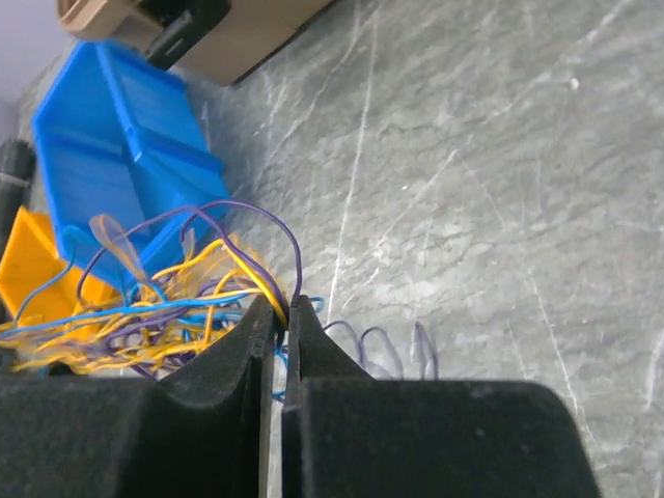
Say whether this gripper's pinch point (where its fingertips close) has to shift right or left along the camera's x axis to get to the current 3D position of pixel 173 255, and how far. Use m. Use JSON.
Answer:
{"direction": "left", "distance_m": 0.147}

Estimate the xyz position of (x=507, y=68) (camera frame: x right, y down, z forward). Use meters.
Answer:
(0.124, -0.128, 0.326)

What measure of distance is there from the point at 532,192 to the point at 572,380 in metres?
0.120

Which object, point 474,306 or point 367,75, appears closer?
point 474,306

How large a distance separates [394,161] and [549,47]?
12.9cm

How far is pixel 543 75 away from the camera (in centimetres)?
31.2

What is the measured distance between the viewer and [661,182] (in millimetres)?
270

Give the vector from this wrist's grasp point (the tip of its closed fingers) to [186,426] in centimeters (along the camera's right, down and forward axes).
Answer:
(0.2, -0.2, -10.8)

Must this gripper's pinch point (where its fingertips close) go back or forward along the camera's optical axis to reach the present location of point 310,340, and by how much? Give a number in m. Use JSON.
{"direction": "back", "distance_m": 0.049}

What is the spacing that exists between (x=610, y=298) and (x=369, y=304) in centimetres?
16.0

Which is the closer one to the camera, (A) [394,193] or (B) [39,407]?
(B) [39,407]

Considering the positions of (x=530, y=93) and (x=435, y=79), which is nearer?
(x=530, y=93)

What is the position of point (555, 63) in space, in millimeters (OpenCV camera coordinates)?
(149, -124, 309)

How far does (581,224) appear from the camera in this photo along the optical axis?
0.289 m

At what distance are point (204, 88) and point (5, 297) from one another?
0.382m

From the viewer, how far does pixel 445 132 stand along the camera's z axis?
345 millimetres

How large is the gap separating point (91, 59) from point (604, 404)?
55.5cm

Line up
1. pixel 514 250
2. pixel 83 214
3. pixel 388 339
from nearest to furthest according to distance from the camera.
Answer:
pixel 514 250, pixel 388 339, pixel 83 214

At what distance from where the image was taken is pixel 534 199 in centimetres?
30.5

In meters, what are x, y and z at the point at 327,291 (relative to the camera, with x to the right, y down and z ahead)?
(-0.005, 0.036, 0.384)

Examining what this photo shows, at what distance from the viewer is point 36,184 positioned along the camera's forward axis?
0.724 metres

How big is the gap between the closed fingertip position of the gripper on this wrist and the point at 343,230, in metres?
0.238

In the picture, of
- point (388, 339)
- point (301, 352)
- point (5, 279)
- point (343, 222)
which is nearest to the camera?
point (301, 352)

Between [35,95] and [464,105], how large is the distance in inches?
31.41

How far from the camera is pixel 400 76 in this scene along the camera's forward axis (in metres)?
0.371

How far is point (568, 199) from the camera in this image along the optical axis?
295 mm

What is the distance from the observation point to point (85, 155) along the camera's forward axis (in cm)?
52.5
